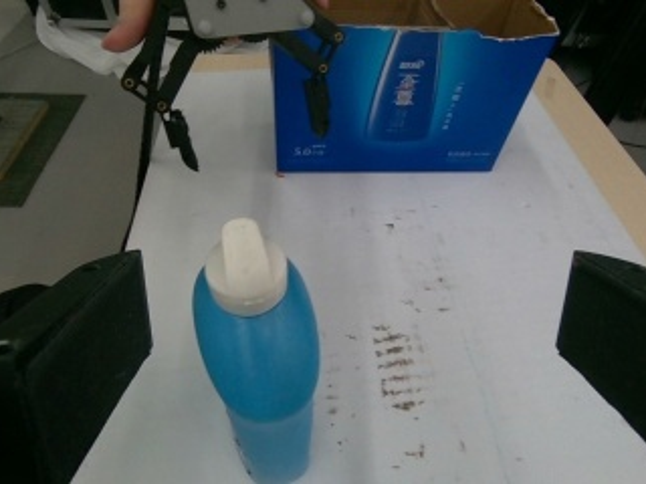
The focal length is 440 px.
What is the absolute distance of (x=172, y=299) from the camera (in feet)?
1.236

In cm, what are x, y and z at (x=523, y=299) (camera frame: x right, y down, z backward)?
(17.9, 5.2, -39.5)

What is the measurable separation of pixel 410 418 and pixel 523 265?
0.192m

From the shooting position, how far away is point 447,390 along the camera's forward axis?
0.338 metres

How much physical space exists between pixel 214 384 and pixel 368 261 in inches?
9.70

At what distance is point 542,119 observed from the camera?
57.6cm

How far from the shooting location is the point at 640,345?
7.5cm

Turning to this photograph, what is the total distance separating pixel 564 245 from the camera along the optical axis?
1.439 ft

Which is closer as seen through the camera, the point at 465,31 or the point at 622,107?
the point at 465,31

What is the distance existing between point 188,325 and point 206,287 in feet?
0.655

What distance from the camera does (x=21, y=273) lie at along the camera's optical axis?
116.7 cm

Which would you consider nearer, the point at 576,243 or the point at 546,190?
the point at 576,243

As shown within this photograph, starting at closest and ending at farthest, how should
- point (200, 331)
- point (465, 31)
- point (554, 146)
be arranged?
point (200, 331) < point (465, 31) < point (554, 146)

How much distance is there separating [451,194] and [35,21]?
2364 millimetres

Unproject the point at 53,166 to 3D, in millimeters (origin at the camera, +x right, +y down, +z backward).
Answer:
(-897, -252, -1426)

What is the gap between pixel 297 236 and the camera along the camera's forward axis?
428 millimetres

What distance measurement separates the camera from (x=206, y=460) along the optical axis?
297 millimetres

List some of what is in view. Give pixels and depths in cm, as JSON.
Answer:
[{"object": "open-topped blue box", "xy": [410, 95], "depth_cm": 41.8}, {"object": "bottle", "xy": [259, 364], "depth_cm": 17.7}]
